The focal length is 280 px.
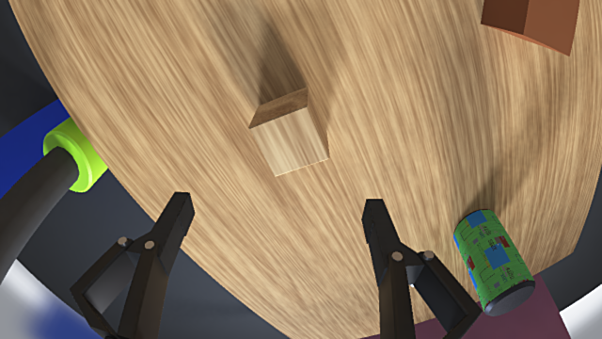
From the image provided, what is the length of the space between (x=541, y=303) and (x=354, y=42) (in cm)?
84.0

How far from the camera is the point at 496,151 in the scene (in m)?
0.252

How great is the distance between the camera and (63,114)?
40.47 inches

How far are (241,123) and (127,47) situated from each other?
13.4 centimetres

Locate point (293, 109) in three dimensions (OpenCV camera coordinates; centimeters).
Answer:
(-0.5, -4.2, 19.0)

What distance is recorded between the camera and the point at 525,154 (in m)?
0.252

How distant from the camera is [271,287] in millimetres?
393

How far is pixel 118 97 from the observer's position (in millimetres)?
230

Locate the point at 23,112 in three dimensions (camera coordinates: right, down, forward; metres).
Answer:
(-1.680, -0.345, 1.053)

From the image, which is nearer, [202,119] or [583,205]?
[202,119]

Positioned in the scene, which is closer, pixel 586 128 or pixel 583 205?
pixel 586 128

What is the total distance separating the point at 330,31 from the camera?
0.653 feet

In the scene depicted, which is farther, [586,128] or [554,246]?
[554,246]

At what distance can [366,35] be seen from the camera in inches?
7.84

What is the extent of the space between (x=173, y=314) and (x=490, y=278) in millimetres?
2694

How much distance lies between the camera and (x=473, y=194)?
0.935ft

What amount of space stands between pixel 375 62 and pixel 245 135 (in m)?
0.132
